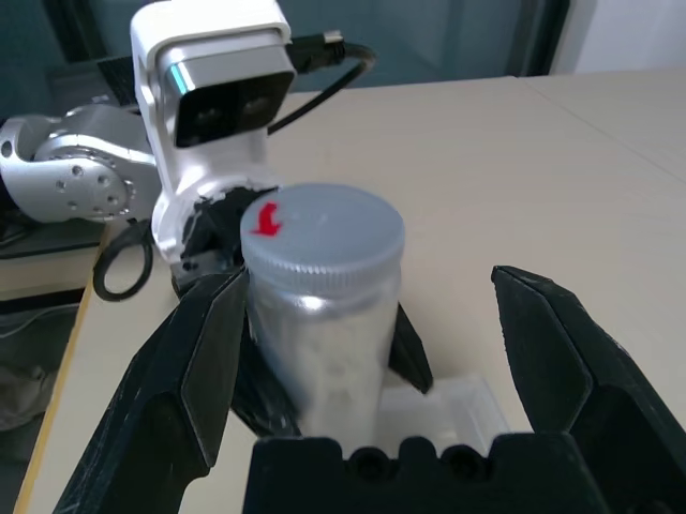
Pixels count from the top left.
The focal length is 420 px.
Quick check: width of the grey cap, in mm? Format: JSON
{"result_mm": 47}
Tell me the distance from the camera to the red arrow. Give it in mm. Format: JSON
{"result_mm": 124}
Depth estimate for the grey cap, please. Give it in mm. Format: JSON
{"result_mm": 121}
